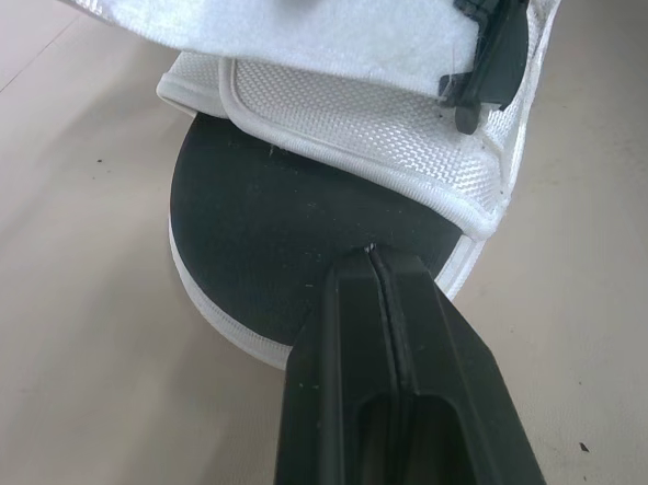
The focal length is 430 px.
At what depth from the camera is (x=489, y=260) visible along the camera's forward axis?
0.363 ft

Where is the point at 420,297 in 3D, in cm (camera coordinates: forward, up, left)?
(6.8, -0.9, -1.5)

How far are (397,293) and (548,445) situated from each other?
0.054m

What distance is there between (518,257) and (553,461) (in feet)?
0.159

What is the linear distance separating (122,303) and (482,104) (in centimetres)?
11.1

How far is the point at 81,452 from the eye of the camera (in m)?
0.104

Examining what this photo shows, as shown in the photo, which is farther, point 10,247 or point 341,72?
point 10,247

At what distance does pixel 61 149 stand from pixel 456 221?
0.170 metres

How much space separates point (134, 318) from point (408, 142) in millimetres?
90

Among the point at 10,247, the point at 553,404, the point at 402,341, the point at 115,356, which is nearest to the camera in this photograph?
the point at 402,341

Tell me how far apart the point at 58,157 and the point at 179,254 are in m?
0.109

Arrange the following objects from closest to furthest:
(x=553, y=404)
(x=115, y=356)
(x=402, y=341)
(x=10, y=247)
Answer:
(x=402, y=341)
(x=553, y=404)
(x=115, y=356)
(x=10, y=247)

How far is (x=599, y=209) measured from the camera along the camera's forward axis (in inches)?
4.75

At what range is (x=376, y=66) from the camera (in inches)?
2.98

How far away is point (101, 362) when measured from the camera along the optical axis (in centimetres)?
11.8

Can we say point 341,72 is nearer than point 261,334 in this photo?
Yes

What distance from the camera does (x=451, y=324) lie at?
0.214ft

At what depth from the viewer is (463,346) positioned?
62 mm

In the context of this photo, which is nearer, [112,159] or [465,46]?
[465,46]

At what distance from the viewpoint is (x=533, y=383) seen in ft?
0.319

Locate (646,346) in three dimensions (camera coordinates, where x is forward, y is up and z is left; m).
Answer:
(0.098, -0.025, -0.076)

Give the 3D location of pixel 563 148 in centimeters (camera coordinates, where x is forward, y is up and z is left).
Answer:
(13.8, 3.1, -7.8)

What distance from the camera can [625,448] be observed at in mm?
86
